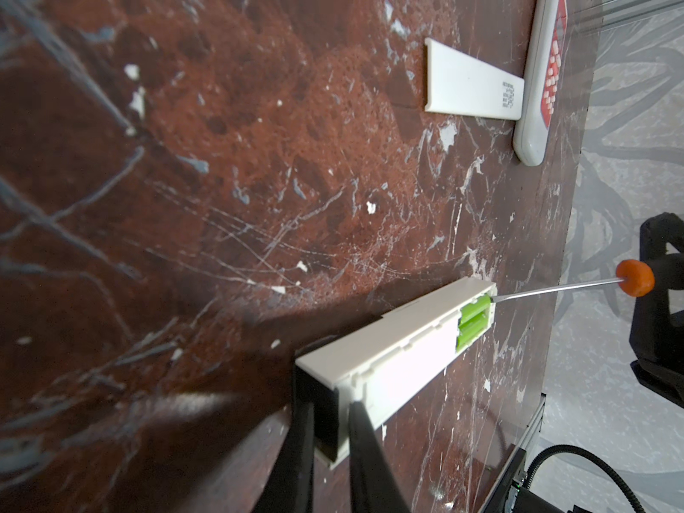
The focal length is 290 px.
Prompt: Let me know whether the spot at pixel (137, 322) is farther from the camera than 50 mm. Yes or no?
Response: Yes

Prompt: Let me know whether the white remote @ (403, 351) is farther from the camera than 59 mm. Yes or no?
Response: Yes

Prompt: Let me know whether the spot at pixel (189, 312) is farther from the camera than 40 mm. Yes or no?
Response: Yes

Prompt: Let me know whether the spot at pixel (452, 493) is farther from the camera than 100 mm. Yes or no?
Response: Yes

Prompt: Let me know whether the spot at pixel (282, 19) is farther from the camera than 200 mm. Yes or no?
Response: No

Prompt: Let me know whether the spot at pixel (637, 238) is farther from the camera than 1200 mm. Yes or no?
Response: No

